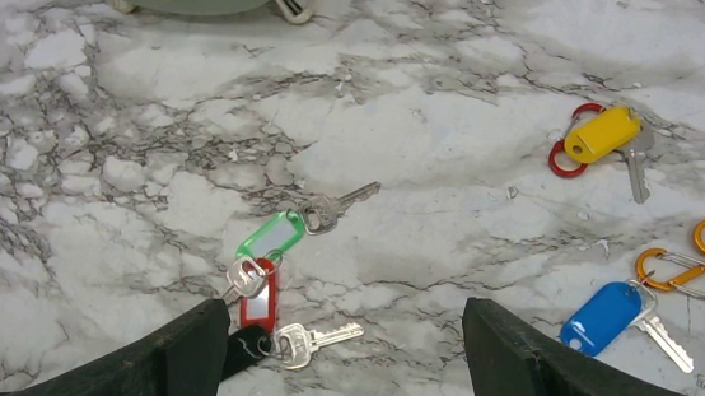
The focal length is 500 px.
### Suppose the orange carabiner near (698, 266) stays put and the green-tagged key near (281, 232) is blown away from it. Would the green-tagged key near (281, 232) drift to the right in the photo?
no

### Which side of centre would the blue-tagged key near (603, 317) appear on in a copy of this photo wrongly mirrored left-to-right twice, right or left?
right

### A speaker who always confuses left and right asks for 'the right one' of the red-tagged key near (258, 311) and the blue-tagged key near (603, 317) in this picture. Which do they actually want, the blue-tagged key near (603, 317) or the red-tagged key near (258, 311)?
the red-tagged key

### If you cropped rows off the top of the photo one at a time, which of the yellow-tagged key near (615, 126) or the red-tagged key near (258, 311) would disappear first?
the yellow-tagged key

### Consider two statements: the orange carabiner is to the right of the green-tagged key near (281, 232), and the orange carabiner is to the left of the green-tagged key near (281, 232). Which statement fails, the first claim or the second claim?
the second claim

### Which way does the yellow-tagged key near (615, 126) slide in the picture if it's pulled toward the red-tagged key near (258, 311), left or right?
left

